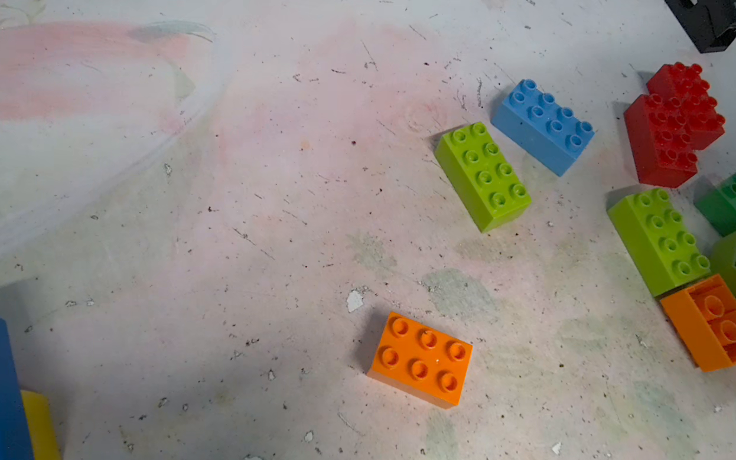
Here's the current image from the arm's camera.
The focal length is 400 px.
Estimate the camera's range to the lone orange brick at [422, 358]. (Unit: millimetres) 195mm
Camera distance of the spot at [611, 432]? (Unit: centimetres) 21.0cm
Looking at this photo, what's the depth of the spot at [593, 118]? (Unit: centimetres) 31.6cm
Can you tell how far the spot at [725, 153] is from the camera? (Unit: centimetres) 32.3cm
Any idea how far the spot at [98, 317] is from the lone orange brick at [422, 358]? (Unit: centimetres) 16.7cm
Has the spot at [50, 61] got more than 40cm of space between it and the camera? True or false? false
